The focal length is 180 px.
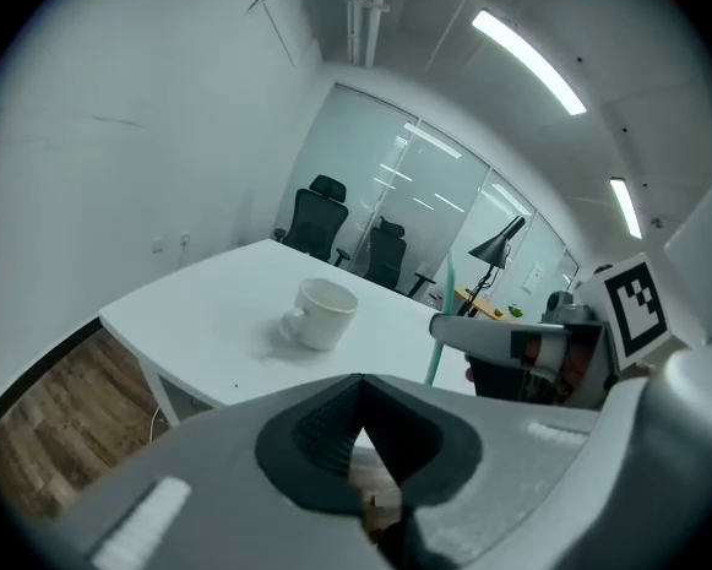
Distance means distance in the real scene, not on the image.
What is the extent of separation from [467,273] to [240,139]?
2.82 m

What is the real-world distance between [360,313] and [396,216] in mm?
1850

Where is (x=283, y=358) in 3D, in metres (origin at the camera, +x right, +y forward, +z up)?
(-0.100, 0.238, -0.102)

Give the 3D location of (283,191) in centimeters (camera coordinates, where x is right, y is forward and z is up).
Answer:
(-84.5, 193.9, 108.5)

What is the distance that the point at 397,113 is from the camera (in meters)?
1.61

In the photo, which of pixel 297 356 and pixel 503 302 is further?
pixel 503 302

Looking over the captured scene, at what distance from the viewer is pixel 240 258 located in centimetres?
43.5

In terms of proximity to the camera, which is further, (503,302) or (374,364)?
(503,302)

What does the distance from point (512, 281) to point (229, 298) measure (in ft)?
10.34

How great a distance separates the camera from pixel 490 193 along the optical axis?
1849 millimetres

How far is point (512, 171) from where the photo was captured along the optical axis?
1722 mm

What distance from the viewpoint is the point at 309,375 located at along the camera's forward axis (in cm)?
23.2

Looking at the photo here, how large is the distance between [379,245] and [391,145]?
120.8 centimetres

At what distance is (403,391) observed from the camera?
80 millimetres

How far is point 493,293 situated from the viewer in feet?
7.49

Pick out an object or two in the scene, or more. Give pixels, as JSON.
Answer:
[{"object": "straw", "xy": [434, 365]}]

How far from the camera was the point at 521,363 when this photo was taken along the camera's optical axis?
3.83 inches

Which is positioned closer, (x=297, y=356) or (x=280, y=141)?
(x=297, y=356)
